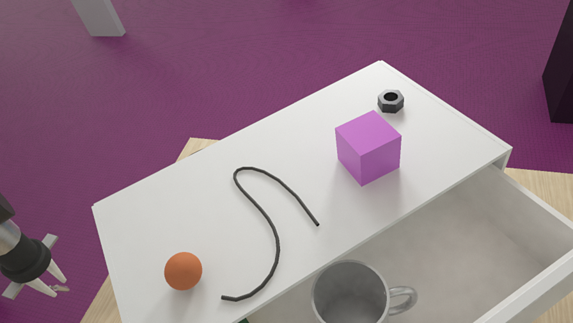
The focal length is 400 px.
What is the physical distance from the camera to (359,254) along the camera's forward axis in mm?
568

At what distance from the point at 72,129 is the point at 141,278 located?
6.675 ft

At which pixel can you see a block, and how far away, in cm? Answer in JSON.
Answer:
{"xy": [368, 147], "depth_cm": 45.4}

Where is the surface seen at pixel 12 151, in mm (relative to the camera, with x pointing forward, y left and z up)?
(2145, 1471, 53)

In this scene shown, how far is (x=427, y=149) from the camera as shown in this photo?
0.511 m

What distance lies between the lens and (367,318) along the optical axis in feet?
1.651

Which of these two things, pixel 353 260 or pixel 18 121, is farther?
pixel 18 121

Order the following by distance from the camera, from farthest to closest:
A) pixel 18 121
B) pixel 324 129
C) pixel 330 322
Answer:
1. pixel 18 121
2. pixel 324 129
3. pixel 330 322

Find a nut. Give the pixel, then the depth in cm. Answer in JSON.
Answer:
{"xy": [390, 101], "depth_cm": 55.8}

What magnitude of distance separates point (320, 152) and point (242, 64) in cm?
191.7

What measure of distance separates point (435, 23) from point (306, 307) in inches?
86.63

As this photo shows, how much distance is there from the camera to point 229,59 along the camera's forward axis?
94.56 inches

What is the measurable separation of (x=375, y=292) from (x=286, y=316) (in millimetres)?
124

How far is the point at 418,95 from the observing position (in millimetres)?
582

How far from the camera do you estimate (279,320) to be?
52.3 cm

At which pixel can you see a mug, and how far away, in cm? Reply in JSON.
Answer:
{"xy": [356, 295], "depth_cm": 52.5}

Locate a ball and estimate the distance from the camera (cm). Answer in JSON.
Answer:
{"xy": [183, 271], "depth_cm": 40.9}

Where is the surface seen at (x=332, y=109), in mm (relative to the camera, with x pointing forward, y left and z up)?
(591, -68, 76)

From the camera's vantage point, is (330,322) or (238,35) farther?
(238,35)

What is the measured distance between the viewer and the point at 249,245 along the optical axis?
18.09 inches

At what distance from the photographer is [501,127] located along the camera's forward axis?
1703 millimetres
